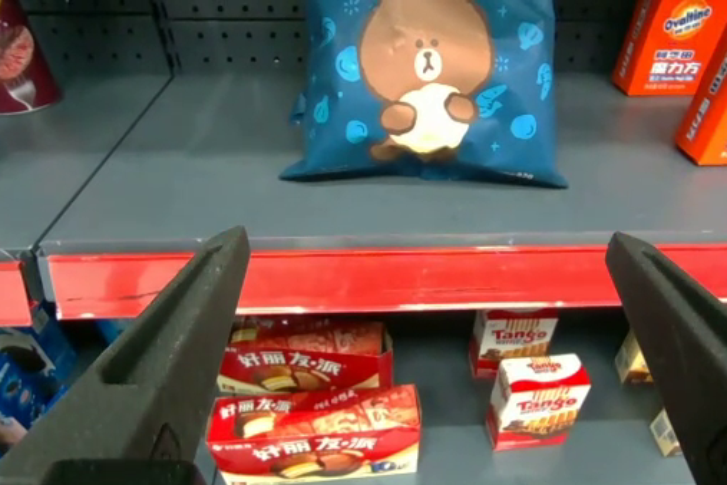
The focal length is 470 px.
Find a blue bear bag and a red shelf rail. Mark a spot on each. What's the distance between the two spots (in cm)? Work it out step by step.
Blue bear bag: pixel (426, 105), depth ≈ 30.3 cm
Red shelf rail: pixel (347, 280), depth ≈ 30.0 cm
Difference in the image plane ≈ 12.5 cm
Depth difference = 30.3 - 30.0 = 0.3 cm
Distance = sqrt(difference in the image plane^2 + depth difference^2) = sqrt(12.5^2 + 0.3^2) = 12.5 cm
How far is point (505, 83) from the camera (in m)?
0.313
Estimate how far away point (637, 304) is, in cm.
10.8
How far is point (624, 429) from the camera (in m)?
0.648
